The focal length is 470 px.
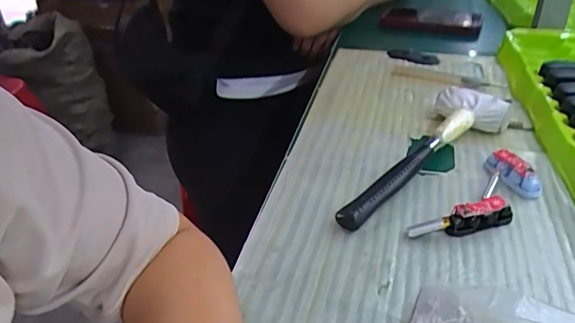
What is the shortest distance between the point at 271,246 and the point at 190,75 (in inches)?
20.47

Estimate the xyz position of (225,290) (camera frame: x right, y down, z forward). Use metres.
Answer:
(-0.038, 0.078, 0.288)

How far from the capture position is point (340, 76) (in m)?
0.655

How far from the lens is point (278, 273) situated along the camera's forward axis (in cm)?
35.8

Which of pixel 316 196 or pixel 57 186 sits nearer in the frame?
pixel 57 186

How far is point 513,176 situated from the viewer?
1.418ft

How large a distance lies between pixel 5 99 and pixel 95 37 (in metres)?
1.730

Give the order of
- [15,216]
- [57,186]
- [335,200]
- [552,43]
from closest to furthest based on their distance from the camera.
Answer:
[15,216], [57,186], [335,200], [552,43]

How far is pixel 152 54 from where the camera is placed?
2.745 feet

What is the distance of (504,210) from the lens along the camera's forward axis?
1.292 ft

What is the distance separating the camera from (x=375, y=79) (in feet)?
2.042

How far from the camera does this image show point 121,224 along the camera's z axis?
281mm

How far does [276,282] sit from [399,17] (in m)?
0.636

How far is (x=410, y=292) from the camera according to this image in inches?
13.40

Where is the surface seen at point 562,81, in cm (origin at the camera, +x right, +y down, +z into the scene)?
(30.3, -8.9, 52.4)

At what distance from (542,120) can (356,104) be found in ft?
0.668

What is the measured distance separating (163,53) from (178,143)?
0.158m

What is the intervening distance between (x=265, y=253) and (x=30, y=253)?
0.190 meters

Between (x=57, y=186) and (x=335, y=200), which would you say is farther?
(x=335, y=200)

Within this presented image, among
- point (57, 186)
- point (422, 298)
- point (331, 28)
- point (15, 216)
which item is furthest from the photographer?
point (331, 28)

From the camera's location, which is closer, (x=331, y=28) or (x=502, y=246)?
(x=502, y=246)

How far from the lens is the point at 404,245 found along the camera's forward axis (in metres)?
0.382

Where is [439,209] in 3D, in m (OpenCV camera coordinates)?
(0.129, 0.041, 0.401)
